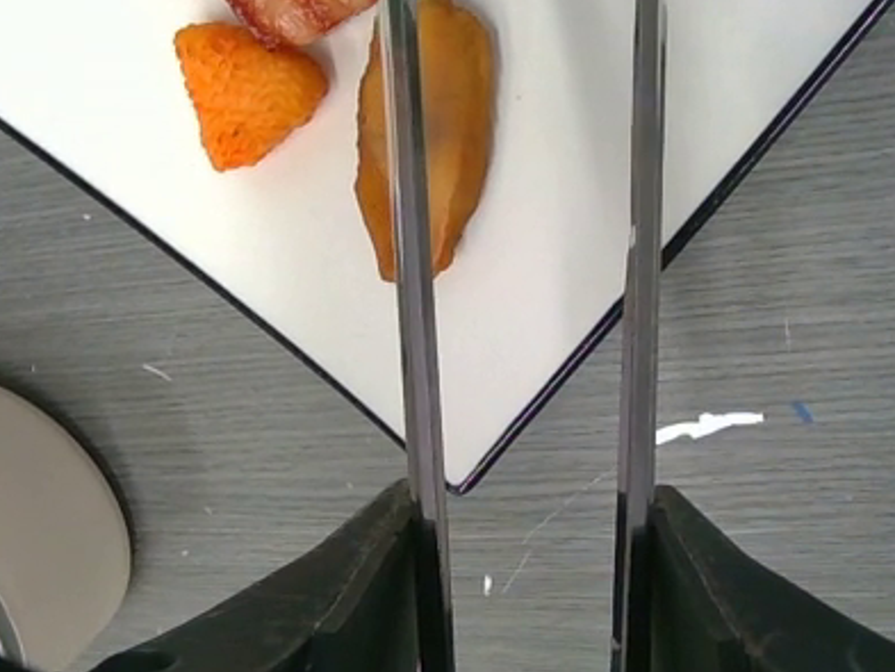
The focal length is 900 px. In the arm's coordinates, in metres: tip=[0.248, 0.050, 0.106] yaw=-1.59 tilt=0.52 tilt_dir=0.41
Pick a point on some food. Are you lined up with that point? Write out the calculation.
Food: pixel (256, 94)
Going straight down, the gripper lands at: (610, 340)
Offset right in the picture ≈ -0.083 m
Offset up in the picture ≈ 0.056 m
Picture right, in the arm's axes = (cos(yaw), sin(yaw)) = (cos(-1.59), sin(-1.59)) = (-0.019, -1.000)
Picture up, in the arm's axes = (-sin(yaw), cos(yaw)) = (1.000, -0.019)
Move = offset right * picture right + offset up * picture up = -0.083 * (-0.019, -1.000) + 0.056 * (1.000, -0.019) = (0.058, 0.082) m
Goal = tip + move = (0.248, 0.050) + (0.058, 0.082) = (0.306, 0.132) m
Distance to move = sqrt(0.058^2 + 0.082^2) = 0.100 m
Lined up (within 0.02 m)? 0.100 >= 0.02, so no
